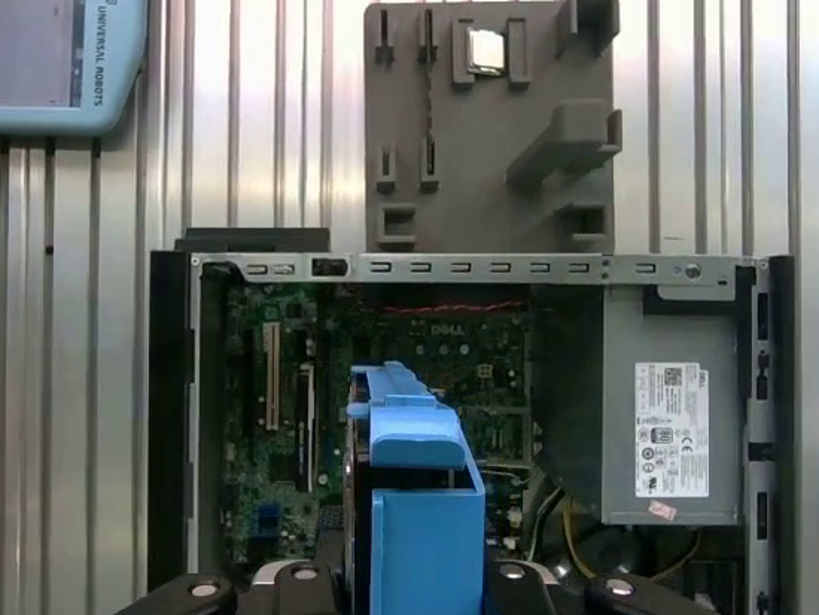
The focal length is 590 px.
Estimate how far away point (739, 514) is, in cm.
33.5
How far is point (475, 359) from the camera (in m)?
0.480
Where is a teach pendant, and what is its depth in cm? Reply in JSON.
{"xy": [20, 32], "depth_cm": 48.0}
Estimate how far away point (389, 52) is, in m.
0.492
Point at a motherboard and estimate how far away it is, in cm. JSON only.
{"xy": [447, 347], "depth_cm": 47.6}
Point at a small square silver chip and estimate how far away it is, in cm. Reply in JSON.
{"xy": [487, 49], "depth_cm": 48.6}
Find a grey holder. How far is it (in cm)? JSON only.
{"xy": [498, 107], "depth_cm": 49.5}
